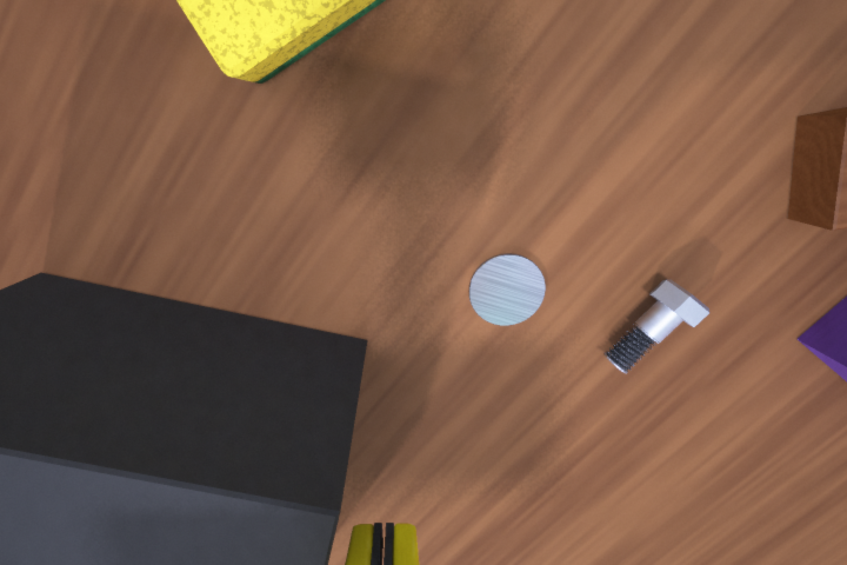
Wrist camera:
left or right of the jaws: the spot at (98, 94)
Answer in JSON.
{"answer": "left"}
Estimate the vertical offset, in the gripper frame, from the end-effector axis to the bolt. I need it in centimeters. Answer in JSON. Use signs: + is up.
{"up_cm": 3.9}
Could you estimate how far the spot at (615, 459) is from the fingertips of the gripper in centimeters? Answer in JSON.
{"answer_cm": 10.9}
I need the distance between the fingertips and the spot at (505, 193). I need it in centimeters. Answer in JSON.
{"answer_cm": 10.5}
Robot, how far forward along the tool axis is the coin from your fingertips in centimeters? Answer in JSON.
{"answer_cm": 5.6}
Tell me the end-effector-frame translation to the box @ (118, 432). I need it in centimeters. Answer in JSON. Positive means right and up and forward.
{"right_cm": -5.7, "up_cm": 3.7, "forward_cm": -1.1}
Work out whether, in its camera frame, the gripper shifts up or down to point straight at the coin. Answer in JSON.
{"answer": "up"}
